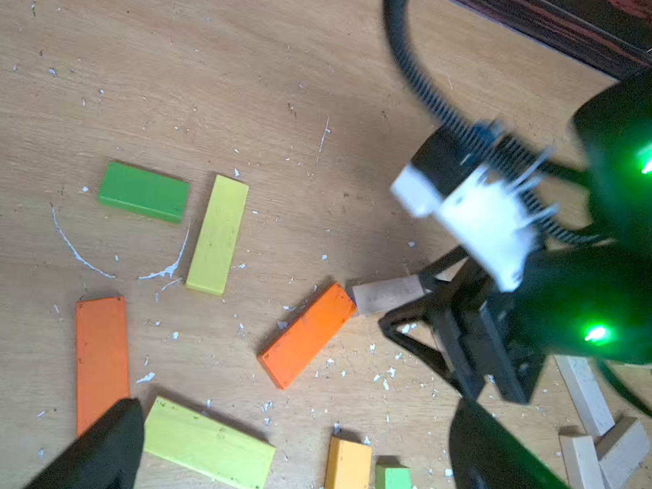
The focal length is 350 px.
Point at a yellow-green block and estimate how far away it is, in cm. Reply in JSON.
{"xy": [209, 444], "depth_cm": 22.9}
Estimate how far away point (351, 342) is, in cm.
30.5
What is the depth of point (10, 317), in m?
0.223
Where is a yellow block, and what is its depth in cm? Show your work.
Position in the image: (218, 235)
Opposite edges: (203, 292), (234, 180)
Apparent size = √((234 − 203)² + (292 − 180)²) = 116 px
Physical size ≈ 9.0 cm
Depth = focal length × physical size ÷ apparent size = 350 × 9.0 ÷ 116 = 27.2 cm
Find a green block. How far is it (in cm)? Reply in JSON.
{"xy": [145, 191], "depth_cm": 26.6}
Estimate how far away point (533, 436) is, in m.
0.344
